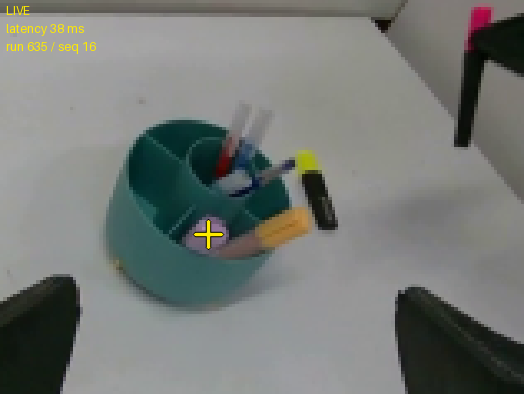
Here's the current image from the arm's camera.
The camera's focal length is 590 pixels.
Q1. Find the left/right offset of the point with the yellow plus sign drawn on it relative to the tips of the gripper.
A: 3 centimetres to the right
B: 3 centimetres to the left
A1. B

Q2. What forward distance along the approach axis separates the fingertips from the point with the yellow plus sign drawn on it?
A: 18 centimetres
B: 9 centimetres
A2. A

